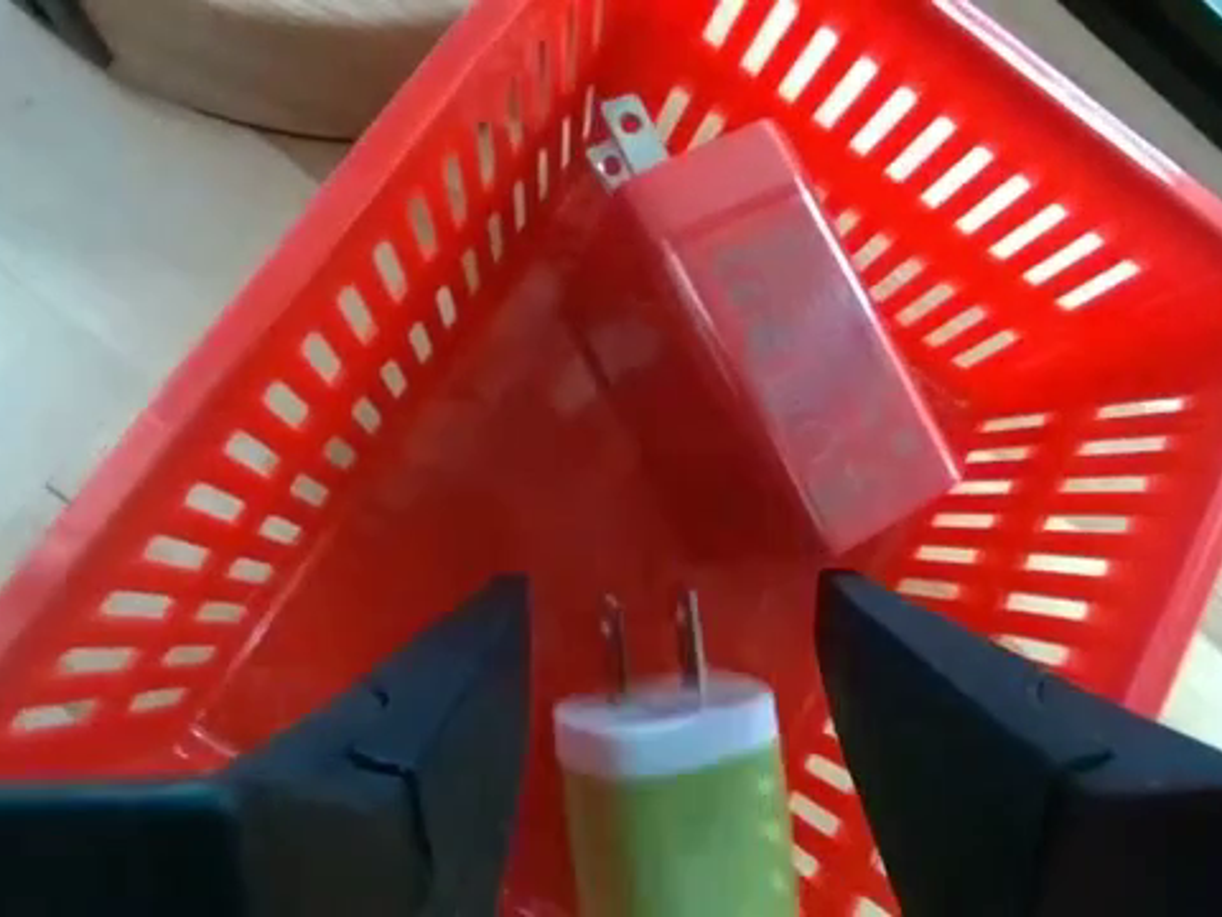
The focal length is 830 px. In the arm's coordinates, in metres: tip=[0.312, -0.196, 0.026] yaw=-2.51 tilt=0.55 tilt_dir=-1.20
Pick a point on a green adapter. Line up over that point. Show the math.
Green adapter: pixel (663, 780)
Where the gripper would land: (641, 600)
Error right in the picture ≈ -0.002 m
Error up in the picture ≈ -0.023 m
Picture right, in the arm's axes = (cos(yaw), sin(yaw)) = (cos(-2.51), sin(-2.51)) = (-0.807, -0.590)
Picture up, in the arm's axes = (-sin(yaw), cos(yaw)) = (0.590, -0.807)
Move = error right × picture right + error up × picture up = -0.002 × (-0.807, -0.590) + (-0.023) × (0.590, -0.807) = (-0.012, 0.020) m
Target = tip + move = (0.312, -0.196) + (-0.012, 0.020) = (0.300, -0.176) m
Length of the move = √((-0.012)² + 0.020²) = 0.023 m
Lined up before the move (within 0.02 m)? 0.023 ≥ 0.02, so no
